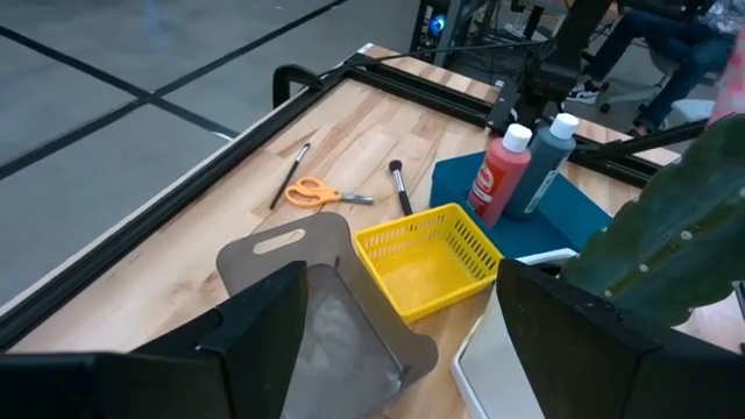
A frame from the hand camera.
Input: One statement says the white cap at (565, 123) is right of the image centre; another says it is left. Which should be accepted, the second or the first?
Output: the first
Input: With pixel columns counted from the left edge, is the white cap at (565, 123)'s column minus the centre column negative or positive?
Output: positive
